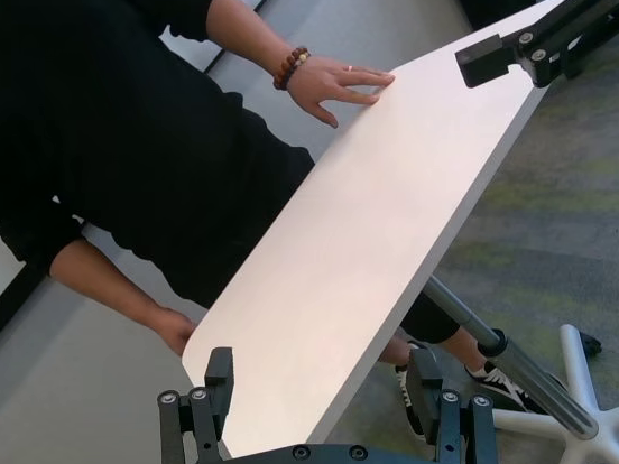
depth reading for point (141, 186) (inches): 29.2
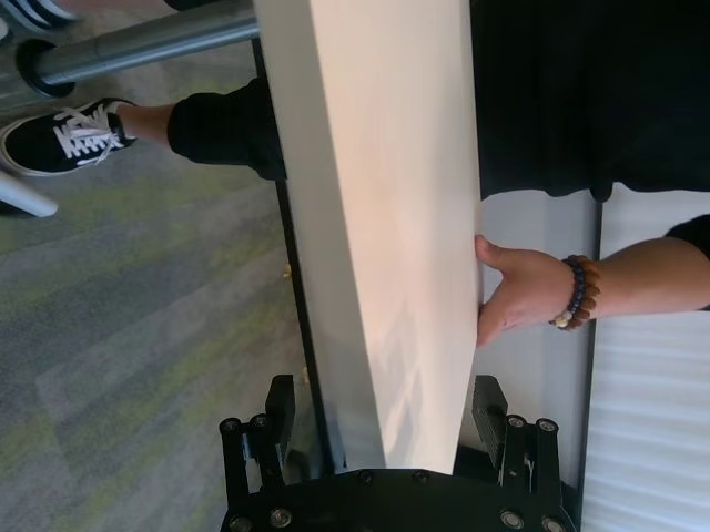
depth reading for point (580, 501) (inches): 57.2
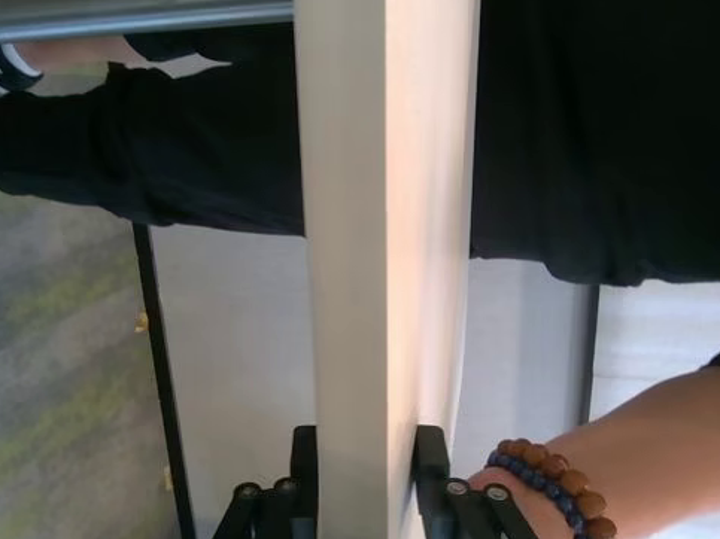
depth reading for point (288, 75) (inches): 20.5
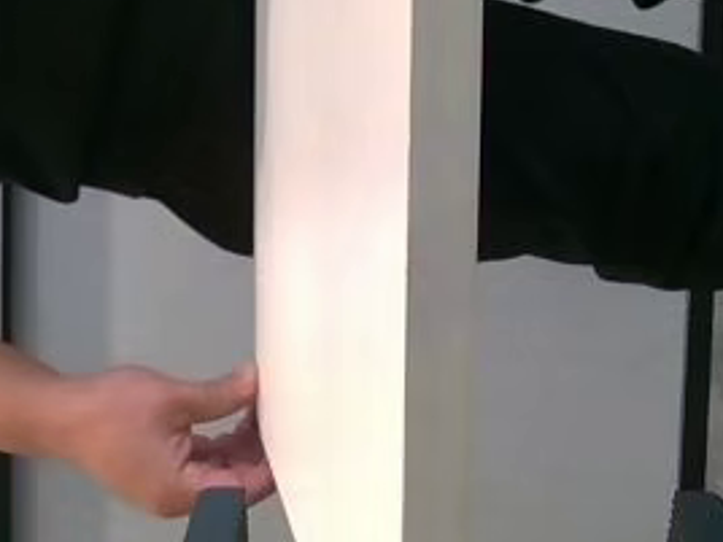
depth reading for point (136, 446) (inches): 21.7
